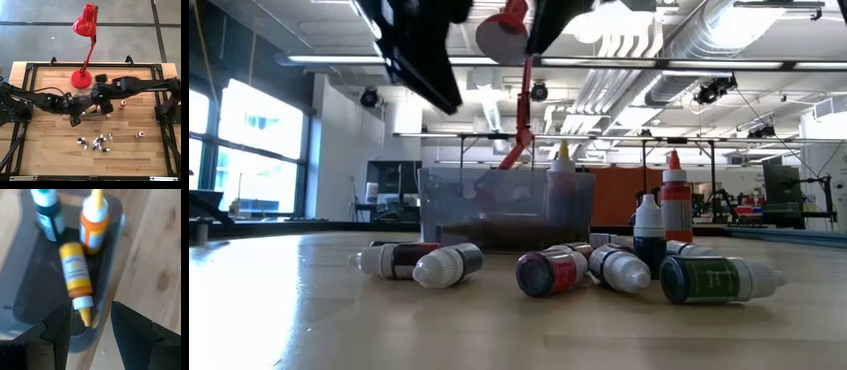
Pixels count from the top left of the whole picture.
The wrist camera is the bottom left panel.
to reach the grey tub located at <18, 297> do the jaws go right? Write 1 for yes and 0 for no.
0

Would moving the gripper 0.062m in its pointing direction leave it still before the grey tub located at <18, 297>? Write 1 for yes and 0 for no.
1

